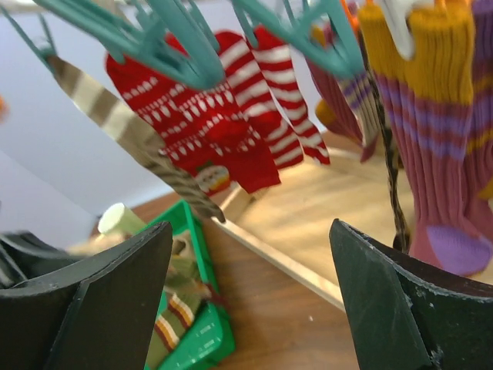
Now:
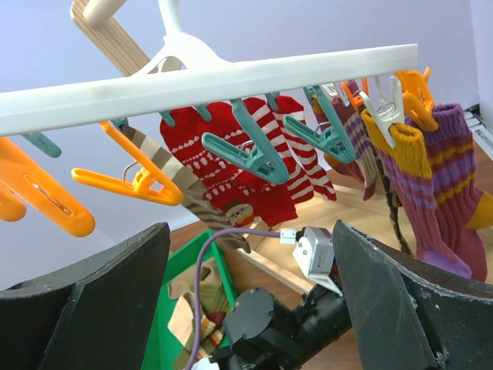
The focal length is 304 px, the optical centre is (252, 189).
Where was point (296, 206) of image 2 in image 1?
[282, 172]
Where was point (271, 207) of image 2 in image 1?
[250, 171]
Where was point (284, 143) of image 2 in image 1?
[267, 92]
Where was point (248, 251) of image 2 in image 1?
[222, 221]
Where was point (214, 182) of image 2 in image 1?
[180, 138]
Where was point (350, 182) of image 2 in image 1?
[346, 143]
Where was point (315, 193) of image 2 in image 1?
[305, 157]
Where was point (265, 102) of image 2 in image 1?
[242, 38]
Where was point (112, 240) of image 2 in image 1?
[86, 209]
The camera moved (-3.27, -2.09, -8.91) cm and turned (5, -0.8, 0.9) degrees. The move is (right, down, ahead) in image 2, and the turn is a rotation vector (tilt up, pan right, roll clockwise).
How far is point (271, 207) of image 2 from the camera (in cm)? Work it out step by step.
Match in image 1: (250, 171)
Lens distortion: small
Corrected for the turn = (250, 171) rotated by (-5, 0.8, -0.9) degrees = (254, 198)
Disparity in x = 254 - 271 = -17 px
Pixels from centre = 254 - 252 = 2 px
Depth = (focal length * move right - pixels from centre * move ahead) / disparity = (304 * (-3.27) - 2 * (-8.91)) / (-17) = (-994.08 - (-17.82)) / (-17) = -976.26 / (-17) = 57.4 cm
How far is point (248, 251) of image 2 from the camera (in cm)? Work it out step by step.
Match in image 1: (222, 221)
Lens distortion: small
Corrected for the turn = (222, 221) rotated by (-5, 0.8, -0.9) degrees = (227, 249)
Disparity in x = 227 - 248 = -21 px
Pixels from centre = 227 - 252 = -25 px
Depth = (focal length * move right - pixels from centre * move ahead) / disparity = (304 * (-3.27) - (-25) * (-8.91)) / (-21) = (-994.08 - 222.75) / (-21) = -1216.83 / (-21) = 57.9 cm
